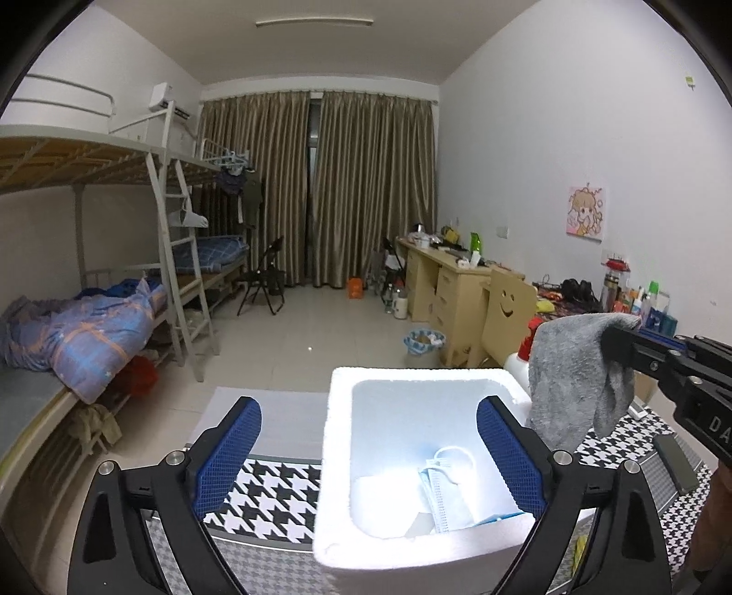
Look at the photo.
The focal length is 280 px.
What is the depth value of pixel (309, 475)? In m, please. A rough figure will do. 0.3 m
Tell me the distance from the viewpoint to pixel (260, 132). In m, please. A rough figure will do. 2.9 m
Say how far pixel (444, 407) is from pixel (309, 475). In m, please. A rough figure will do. 0.2 m
